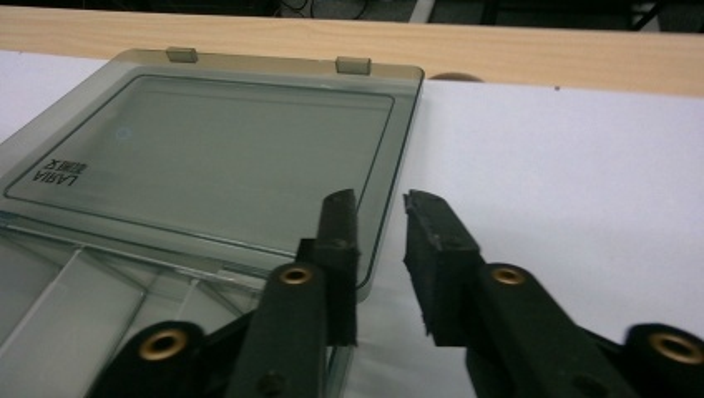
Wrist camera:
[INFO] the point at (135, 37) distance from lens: 33.0 centimeters
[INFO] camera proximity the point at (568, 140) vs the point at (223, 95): the point at (568, 140)
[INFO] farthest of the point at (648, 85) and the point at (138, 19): the point at (138, 19)
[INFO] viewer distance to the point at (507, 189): 16.5 centimeters
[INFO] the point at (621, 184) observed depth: 15.9 centimeters
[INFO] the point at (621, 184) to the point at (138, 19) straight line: 41.6 centimeters
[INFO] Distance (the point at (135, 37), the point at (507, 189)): 34.8 centimeters
